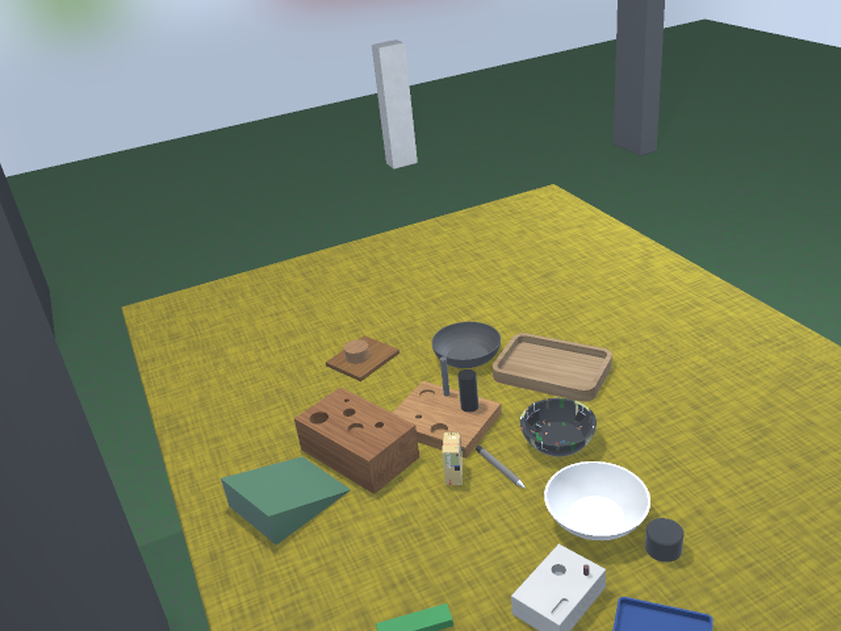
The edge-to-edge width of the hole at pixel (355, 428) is 0.02 metres.
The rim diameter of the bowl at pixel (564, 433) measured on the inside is 0.09 metres.
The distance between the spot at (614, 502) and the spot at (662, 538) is 0.09 metres.
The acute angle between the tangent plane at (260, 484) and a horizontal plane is 22 deg.
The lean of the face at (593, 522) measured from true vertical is 90 deg.
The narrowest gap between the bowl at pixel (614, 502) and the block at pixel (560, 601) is 0.02 metres.
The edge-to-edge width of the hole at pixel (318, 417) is 0.03 metres.
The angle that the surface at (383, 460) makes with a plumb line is 1 deg.
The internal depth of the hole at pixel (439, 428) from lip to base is 0.01 metres.
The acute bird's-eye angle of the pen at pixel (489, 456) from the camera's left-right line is 57 deg.
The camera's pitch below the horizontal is 31 deg.
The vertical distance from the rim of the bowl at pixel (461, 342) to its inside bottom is 0.03 metres.
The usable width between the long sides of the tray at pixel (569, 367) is 0.10 metres.
